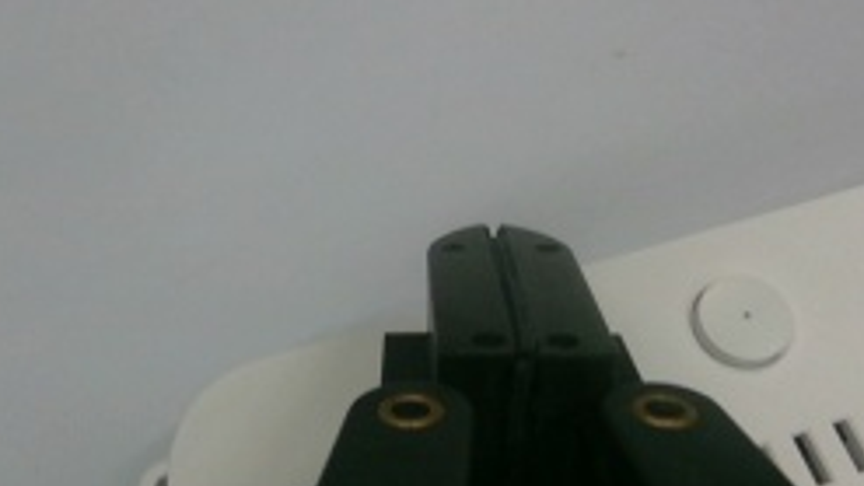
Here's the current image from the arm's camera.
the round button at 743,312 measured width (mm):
15
